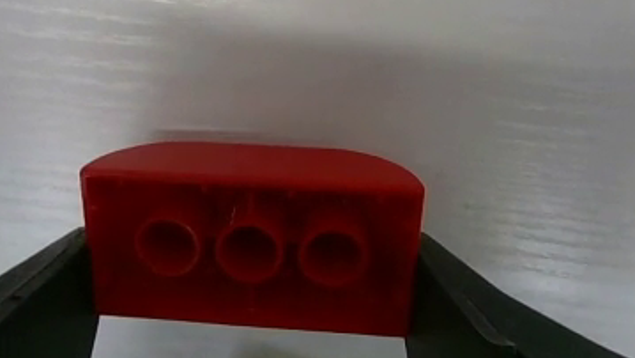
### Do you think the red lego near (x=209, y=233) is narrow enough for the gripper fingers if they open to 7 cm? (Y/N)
Y

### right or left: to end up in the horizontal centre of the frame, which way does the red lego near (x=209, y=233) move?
right

